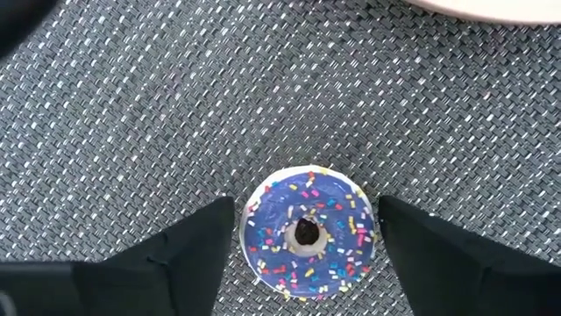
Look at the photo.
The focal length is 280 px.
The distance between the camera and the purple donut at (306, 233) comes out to 10.2 centimetres.
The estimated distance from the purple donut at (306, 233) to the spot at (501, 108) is 8.8 centimetres.
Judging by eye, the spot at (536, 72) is 10.5 centimetres from the camera.
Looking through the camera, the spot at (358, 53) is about 10.8 centimetres away.
